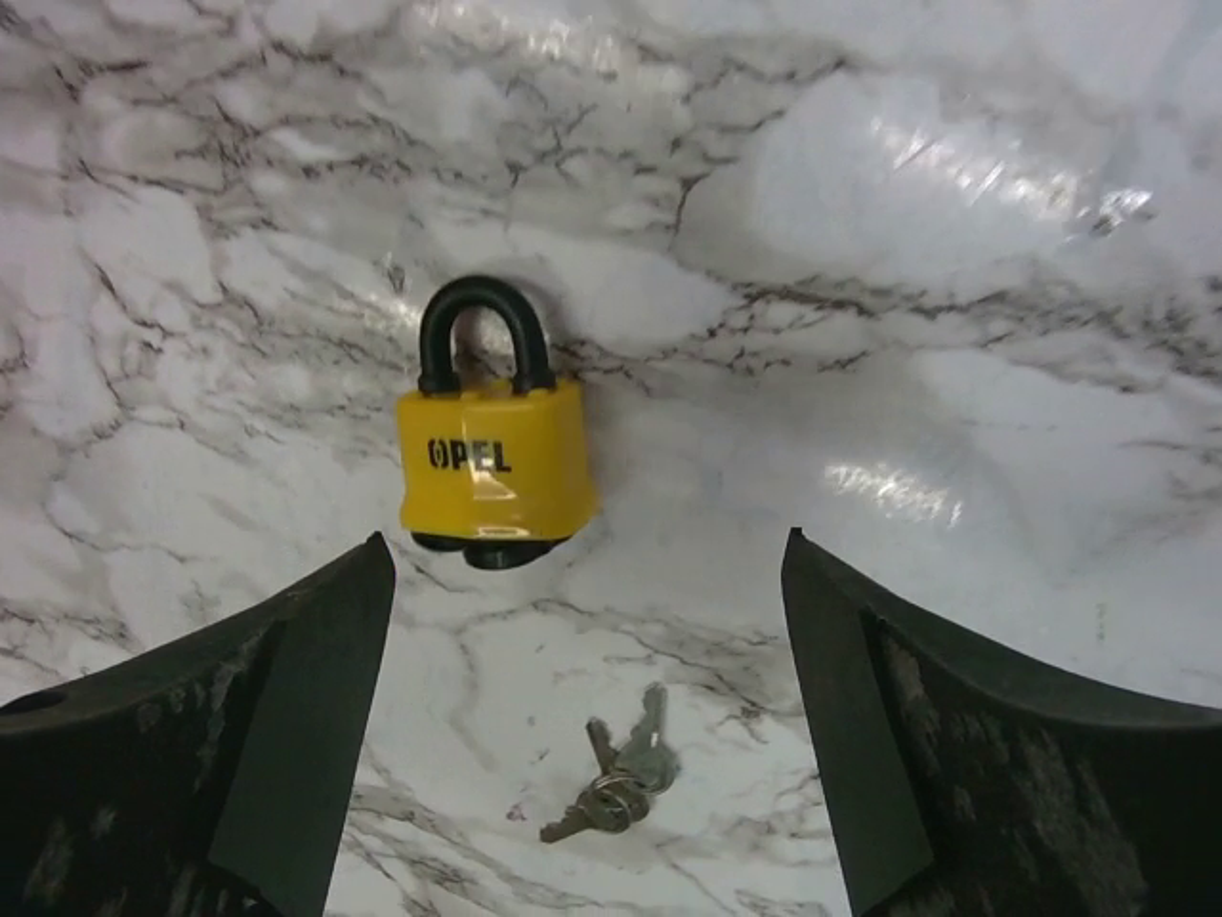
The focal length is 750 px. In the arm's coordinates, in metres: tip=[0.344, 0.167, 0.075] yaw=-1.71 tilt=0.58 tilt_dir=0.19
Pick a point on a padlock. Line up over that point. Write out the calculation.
Padlock: at (493, 459)
Going straight down, the gripper lands at: (636, 469)
Error right in the picture ≈ -0.030 m
Error up in the picture ≈ 0.010 m
Picture right, in the arm's axes = (cos(yaw), sin(yaw)) = (cos(-1.71), sin(-1.71)) = (-0.139, -0.990)
Picture up, in the arm's axes = (-sin(yaw), cos(yaw)) = (0.990, -0.139)
Move = error right · picture right + error up · picture up = -0.030 · (-0.139, -0.990) + 0.010 · (0.990, -0.139) = (0.014, 0.028) m
Target = tip + move = (0.344, 0.167) + (0.014, 0.028) = (0.358, 0.195) m
Length of the move = √(0.014² + 0.028²) = 0.031 m
Lined up to begin with (within 0.02 m)? 0.031 ≥ 0.02, so no
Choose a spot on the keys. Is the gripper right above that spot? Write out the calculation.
Keys: at (615, 793)
Going straight down, the gripper lands at: (636, 469)
Error right in the picture ≈ -0.009 m
Error up in the picture ≈ -0.114 m
Picture right, in the arm's axes = (cos(yaw), sin(yaw)) = (cos(-1.71), sin(-1.71)) = (-0.139, -0.990)
Picture up, in the arm's axes = (-sin(yaw), cos(yaw)) = (0.990, -0.139)
Move = error right · picture right + error up · picture up = -0.009 · (-0.139, -0.990) + (-0.114) · (0.990, -0.139) = (-0.112, 0.025) m
Target = tip + move = (0.344, 0.167) + (-0.112, 0.025) = (0.232, 0.192) m
Length of the move = √((-0.112)² + 0.025²) = 0.115 m
Lined up (within 0.02 m)? 0.115 ≥ 0.02, so no
